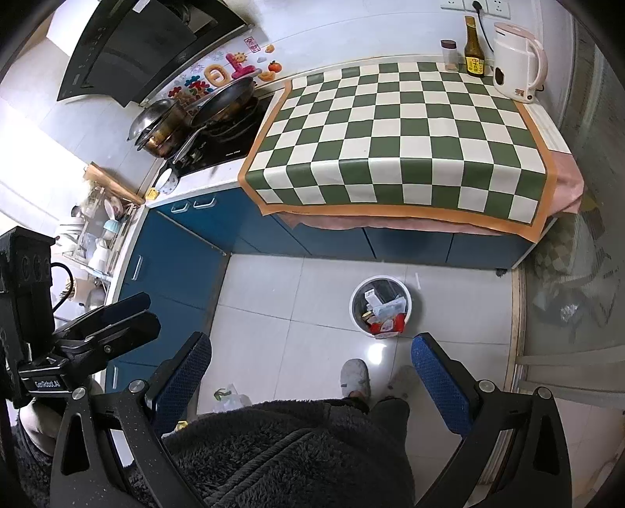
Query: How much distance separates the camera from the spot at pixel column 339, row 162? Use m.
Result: The spot at pixel column 339, row 162 sits about 0.541 m away.
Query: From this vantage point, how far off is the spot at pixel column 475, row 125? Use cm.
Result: It's 42.1 cm away.
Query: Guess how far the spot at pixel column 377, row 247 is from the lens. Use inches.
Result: 39.7 in, roughly.
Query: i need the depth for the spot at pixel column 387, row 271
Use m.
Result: About 1.212 m from the camera.
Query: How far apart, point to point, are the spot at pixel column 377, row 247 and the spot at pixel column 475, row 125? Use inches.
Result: They're about 26.0 in apart.
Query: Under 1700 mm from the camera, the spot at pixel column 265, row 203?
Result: yes
